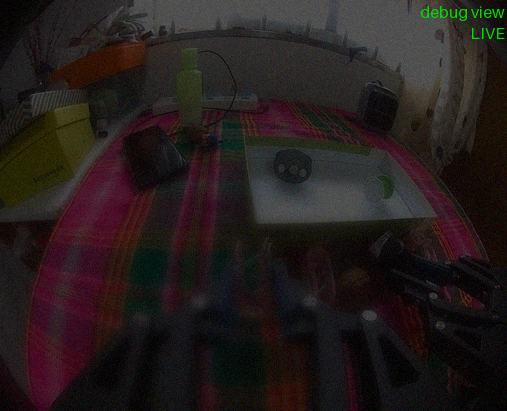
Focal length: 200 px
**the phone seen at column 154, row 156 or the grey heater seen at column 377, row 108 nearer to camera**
phone

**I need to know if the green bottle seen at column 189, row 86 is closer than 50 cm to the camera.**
Yes

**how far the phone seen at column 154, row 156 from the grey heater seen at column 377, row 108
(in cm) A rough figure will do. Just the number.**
51

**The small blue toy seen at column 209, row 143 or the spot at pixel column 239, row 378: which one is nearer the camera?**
spot at pixel column 239, row 378

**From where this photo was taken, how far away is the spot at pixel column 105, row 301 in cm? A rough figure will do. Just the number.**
12

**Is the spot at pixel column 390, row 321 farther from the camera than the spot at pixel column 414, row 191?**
No

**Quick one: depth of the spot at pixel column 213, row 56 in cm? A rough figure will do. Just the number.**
44

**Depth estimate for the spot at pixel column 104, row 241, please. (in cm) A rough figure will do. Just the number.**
16

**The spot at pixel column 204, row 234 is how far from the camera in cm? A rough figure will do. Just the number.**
18

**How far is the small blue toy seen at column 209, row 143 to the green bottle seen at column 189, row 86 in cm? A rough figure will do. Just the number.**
13

